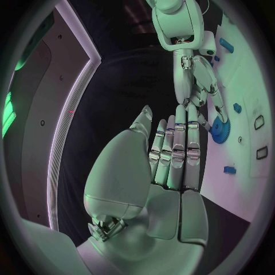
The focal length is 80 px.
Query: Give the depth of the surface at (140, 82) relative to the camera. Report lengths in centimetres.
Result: About 67.6cm.
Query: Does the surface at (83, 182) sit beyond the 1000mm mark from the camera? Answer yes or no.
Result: No
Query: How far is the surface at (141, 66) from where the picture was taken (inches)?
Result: Close to 28.8in.
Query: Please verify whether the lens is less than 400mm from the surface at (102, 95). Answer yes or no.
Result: No
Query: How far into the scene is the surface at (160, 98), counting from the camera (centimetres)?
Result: It's roughly 57.3cm from the lens.
